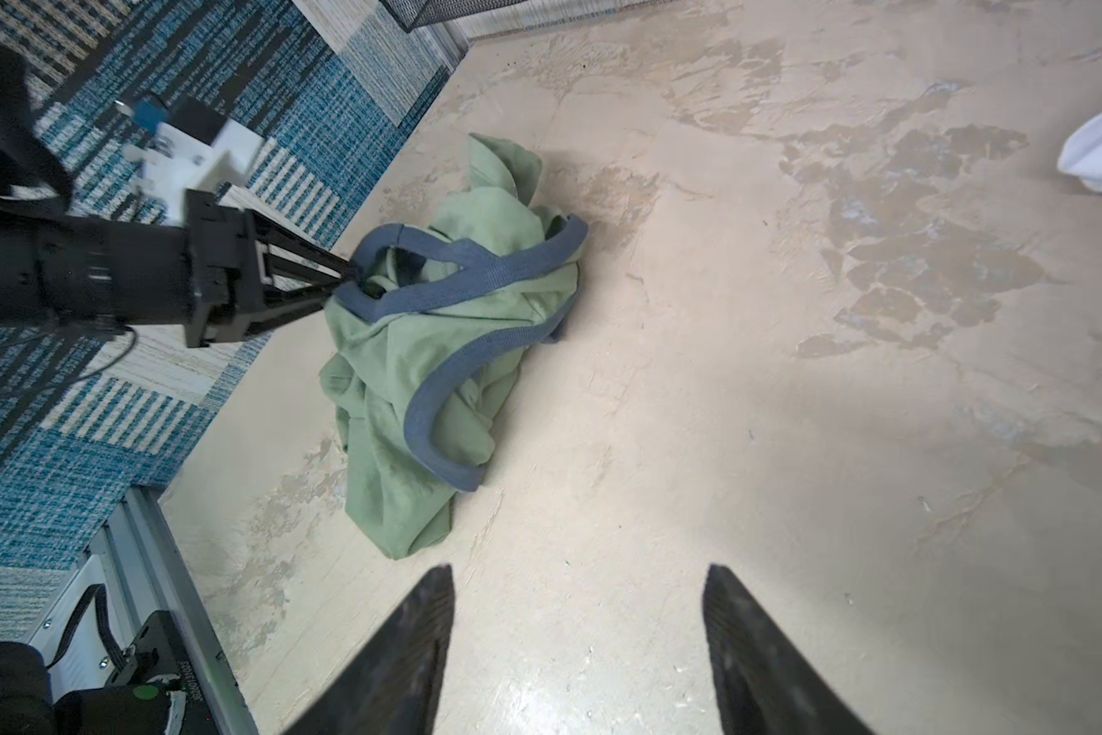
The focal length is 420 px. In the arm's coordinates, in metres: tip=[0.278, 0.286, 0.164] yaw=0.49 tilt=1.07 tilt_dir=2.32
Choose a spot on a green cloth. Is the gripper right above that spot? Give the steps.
Green cloth: pixel (399, 503)
Going straight down, the gripper lands at: (701, 613)
Offset right in the picture ≈ -0.175 m
Offset up in the picture ≈ 0.059 m
Picture right, in the arm's axes = (cos(yaw), sin(yaw)) = (cos(0.49), sin(0.49)) = (0.882, 0.471)
Picture up, in the arm's axes = (-sin(yaw), cos(yaw)) = (-0.471, 0.882)
Move = offset right × picture right + offset up × picture up = -0.175 × (0.882, 0.471) + 0.059 × (-0.471, 0.882) = (-0.182, -0.030) m
Goal = tip + move = (0.278, 0.286) + (-0.182, -0.030) = (0.096, 0.256) m
Distance to move = √((-0.182)² + (-0.030)²) = 0.184 m
Lined up (within 0.02 m)? 0.184 ≥ 0.02, so no
